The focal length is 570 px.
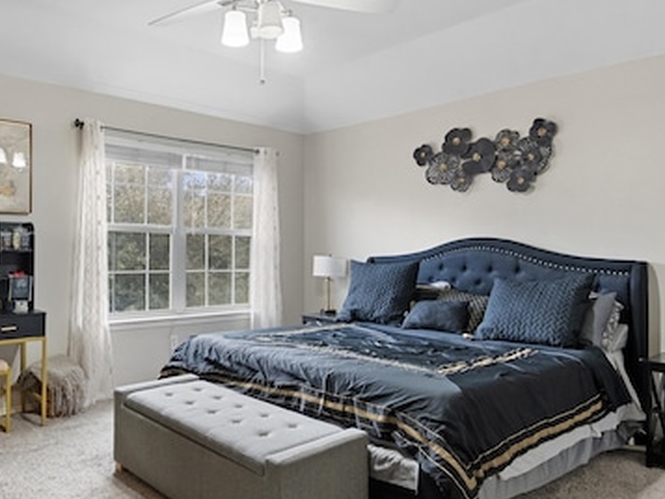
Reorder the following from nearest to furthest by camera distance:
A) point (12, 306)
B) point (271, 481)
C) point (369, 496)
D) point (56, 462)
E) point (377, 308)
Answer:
point (271, 481) < point (369, 496) < point (56, 462) < point (12, 306) < point (377, 308)

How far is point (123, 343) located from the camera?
4.63 m

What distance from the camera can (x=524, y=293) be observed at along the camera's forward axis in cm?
401

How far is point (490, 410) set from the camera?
8.59ft

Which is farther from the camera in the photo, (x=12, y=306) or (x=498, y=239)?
(x=498, y=239)

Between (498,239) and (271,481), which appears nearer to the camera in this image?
(271,481)

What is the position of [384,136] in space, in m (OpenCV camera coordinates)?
(0.46, -1.05, 5.49)

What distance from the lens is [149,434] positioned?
2.74 metres

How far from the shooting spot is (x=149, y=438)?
8.99ft

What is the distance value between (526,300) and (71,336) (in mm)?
3326

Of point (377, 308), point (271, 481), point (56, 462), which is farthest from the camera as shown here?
point (377, 308)

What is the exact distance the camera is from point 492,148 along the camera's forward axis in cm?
474

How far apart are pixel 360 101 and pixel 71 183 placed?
8.91 ft

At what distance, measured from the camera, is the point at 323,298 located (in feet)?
19.8

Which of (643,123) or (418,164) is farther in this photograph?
(418,164)

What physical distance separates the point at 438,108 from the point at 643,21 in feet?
5.35

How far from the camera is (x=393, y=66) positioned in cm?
492

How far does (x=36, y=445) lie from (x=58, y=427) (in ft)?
1.19

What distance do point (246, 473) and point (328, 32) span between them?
3354 millimetres

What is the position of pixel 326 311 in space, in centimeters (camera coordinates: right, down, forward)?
(-8, 59, 549)

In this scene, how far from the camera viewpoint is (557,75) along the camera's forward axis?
14.5ft

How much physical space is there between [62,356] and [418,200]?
327cm

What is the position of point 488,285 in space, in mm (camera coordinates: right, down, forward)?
(1177, 282, 4629)
